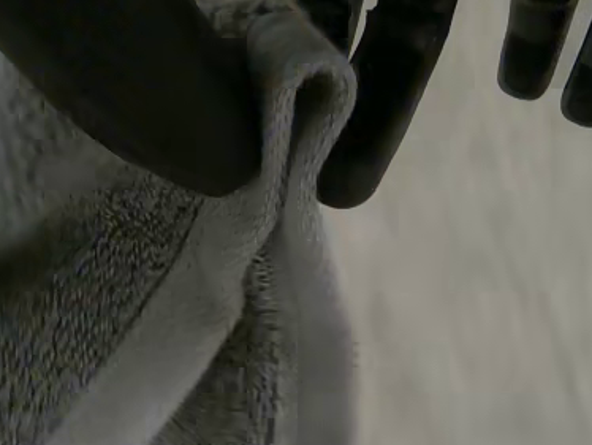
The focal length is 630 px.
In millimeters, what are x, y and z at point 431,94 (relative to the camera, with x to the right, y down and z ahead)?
(128, -121, 590)

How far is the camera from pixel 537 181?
0.54 metres

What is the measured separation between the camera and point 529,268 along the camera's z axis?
0.52m

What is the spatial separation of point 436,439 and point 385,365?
0.08 metres

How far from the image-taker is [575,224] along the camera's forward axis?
1.699 ft

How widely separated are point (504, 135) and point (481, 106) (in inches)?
1.37

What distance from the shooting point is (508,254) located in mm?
533

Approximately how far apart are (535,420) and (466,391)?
0.06 meters

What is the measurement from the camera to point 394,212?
1.898 feet

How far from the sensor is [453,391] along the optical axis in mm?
526

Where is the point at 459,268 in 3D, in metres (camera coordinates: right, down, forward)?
(0.146, 0.041, 0.546)

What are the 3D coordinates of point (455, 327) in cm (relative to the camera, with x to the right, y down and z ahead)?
(14.0, 9.2, 53.7)

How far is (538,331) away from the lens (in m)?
0.51

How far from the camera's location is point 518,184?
54.3 centimetres

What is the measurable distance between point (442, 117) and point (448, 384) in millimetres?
244

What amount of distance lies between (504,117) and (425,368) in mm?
237

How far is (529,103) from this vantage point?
55.3cm

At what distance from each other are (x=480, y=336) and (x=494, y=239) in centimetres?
8.6
